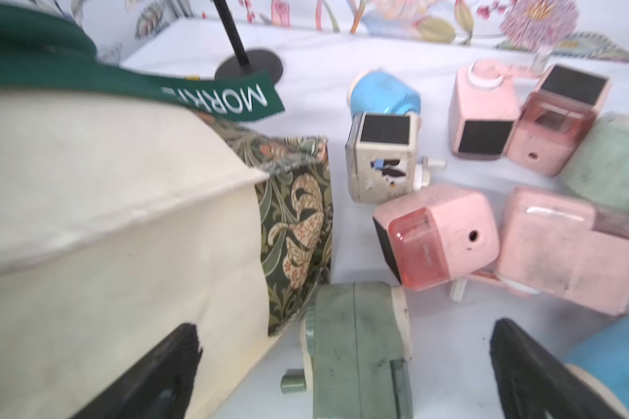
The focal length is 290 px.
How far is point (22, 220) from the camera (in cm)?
8.7
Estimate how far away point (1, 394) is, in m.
0.09
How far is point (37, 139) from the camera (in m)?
0.10
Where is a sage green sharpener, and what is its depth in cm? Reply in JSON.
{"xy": [354, 324], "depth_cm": 19.2}
